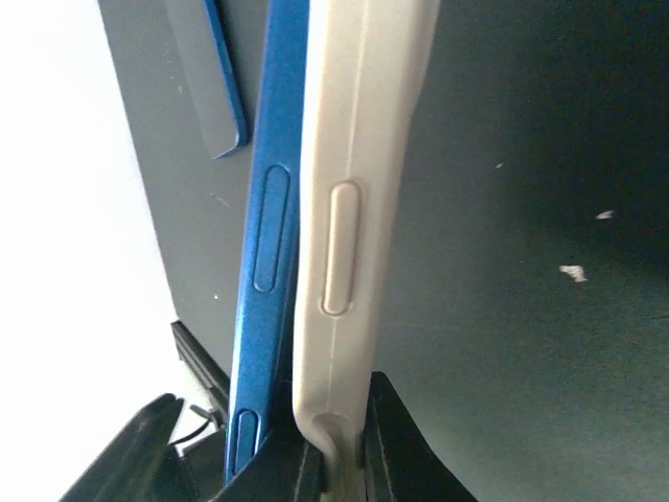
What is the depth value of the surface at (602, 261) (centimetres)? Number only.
10

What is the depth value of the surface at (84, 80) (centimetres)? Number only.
58

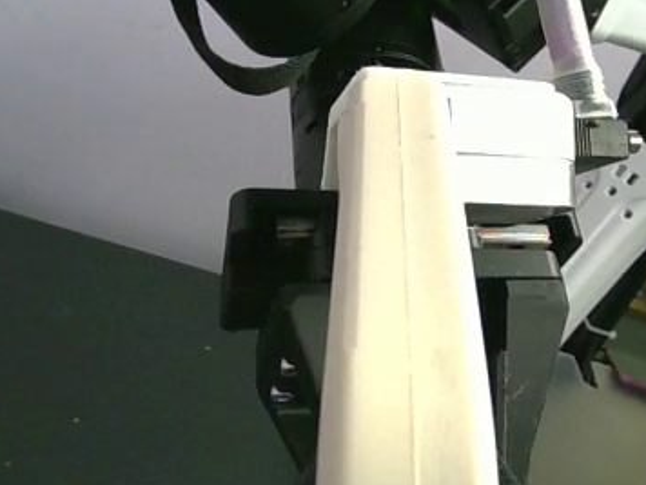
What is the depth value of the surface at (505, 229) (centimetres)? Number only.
19

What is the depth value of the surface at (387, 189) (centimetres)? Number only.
8

